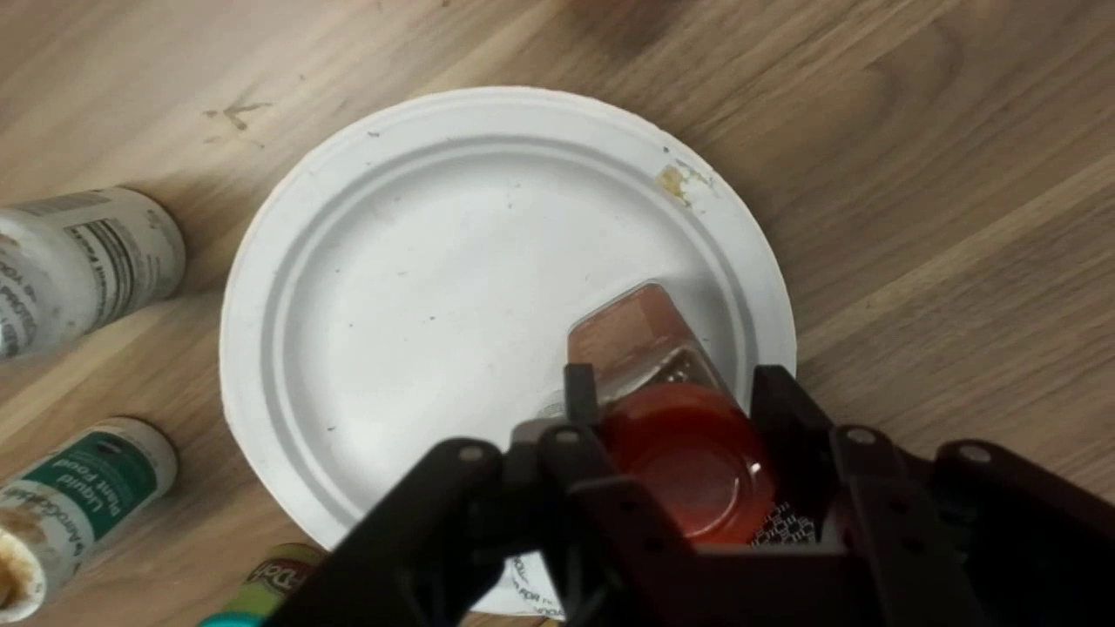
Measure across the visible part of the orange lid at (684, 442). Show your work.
Real size ~ 4.3 cm
Edge pixels: (634, 392), (763, 523)
Size in the image = sqrt((763 - 634)**2 + (523 - 392)**2) = 184 px
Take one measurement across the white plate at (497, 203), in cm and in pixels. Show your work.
Real size ~ 20.2 cm
Edge pixels: (221, 374), (738, 199)
Size in the image = sqrt((738 - 221)**2 + (374 - 199)**2) = 546 px
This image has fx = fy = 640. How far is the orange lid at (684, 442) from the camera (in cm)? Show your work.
Distance = focal length * real size / size in the image = 640 * 4.3 / 184 = 15.0 cm
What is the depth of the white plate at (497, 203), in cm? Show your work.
Distance = focal length * real size / size in the image = 640 * 20.2 / 546 = 23.7 cm
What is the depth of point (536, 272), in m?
0.246
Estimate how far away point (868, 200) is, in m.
0.237
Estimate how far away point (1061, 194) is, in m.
0.235
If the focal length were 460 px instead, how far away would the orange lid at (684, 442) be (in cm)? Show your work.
Distance = focal length * real size / size in the image = 460 * 4.3 / 184 = 10.8 cm
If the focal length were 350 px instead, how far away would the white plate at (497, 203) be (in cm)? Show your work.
Distance = focal length * real size / size in the image = 350 * 20.2 / 546 = 12.9 cm
